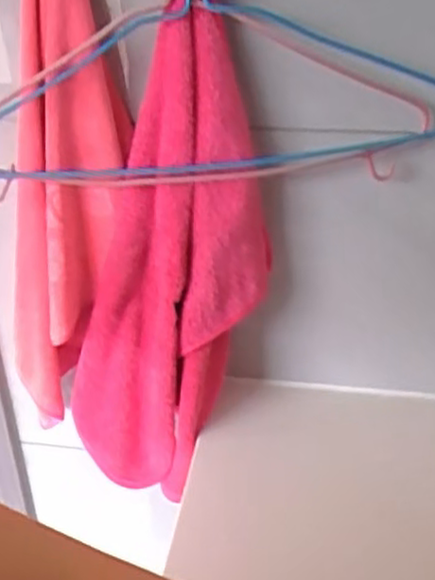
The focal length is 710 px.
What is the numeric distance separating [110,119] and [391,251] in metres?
0.292

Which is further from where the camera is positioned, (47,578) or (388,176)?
(388,176)

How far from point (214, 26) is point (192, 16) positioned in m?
0.019

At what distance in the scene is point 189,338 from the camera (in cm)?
66.0

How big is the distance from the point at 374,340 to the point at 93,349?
295 mm

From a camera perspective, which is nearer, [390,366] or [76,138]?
[76,138]

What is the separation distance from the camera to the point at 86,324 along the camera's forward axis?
0.714 meters

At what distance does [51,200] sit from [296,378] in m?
0.332

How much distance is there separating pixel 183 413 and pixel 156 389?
0.036m

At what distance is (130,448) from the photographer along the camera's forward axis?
0.719 meters

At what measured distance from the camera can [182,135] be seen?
60.1cm

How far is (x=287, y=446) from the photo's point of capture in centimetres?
68.4

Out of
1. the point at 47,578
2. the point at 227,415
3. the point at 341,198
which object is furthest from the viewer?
the point at 227,415

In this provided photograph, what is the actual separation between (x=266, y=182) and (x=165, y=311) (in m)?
0.148

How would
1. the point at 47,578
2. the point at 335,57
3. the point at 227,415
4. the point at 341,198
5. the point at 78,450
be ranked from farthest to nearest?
the point at 78,450 → the point at 227,415 → the point at 341,198 → the point at 335,57 → the point at 47,578

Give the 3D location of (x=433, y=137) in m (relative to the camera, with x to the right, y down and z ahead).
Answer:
(0.177, -0.125, 0.587)

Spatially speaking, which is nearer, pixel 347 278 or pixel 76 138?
pixel 76 138

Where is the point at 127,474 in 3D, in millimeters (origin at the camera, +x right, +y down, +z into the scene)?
(-94, 192, 728)

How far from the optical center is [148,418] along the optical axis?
2.304 ft

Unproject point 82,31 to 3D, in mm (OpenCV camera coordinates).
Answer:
(-111, -213, 591)

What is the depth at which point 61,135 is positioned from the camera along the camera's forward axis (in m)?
0.644

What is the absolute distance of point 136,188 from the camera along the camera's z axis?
2.041 feet

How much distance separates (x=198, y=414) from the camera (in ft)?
2.273
